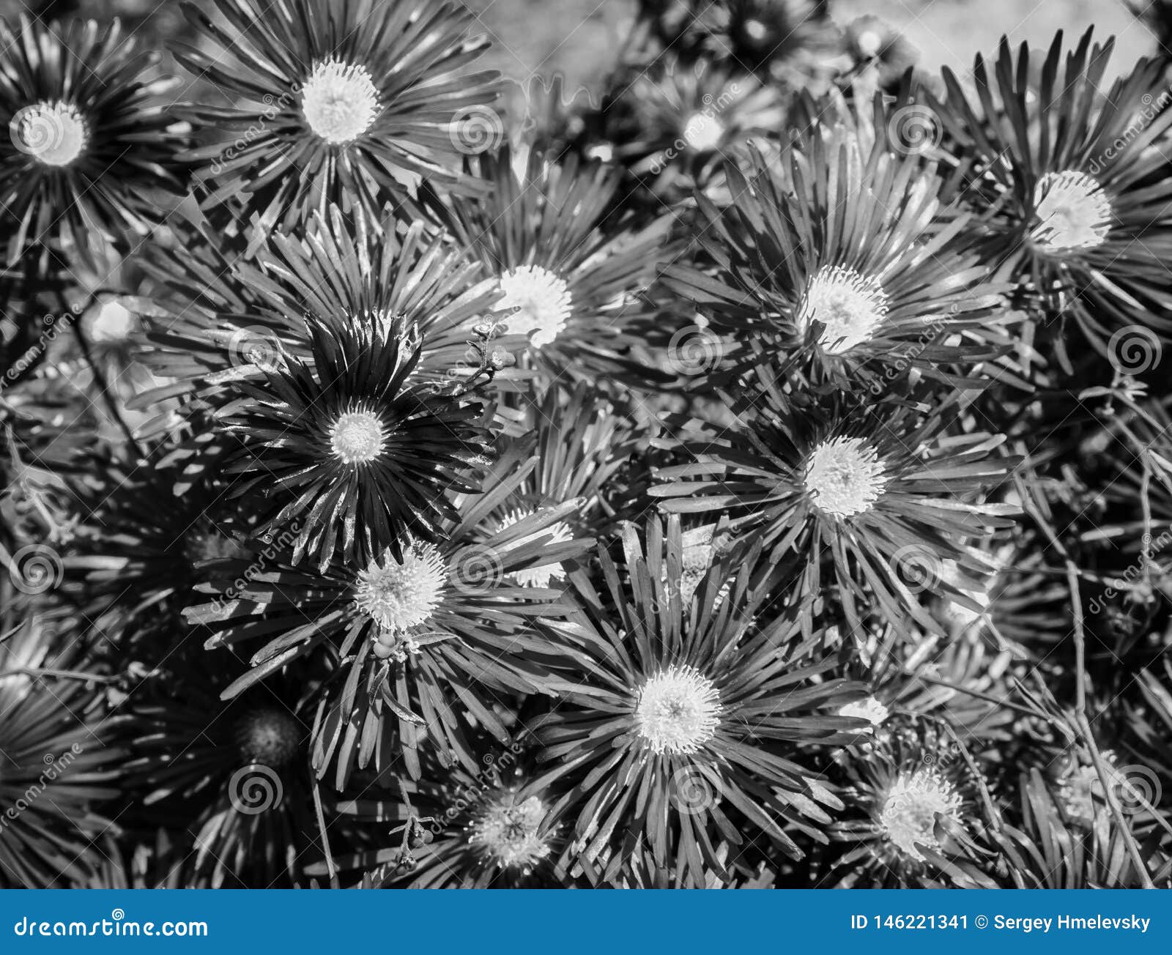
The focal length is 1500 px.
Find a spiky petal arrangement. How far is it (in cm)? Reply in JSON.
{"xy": [687, 714], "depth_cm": 20.8}
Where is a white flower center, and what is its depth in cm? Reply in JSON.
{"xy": [918, 810], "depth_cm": 22.1}
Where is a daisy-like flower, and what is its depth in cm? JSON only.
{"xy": [406, 628], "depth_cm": 20.3}
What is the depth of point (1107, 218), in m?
0.234
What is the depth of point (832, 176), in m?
0.215
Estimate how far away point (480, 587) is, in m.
0.205
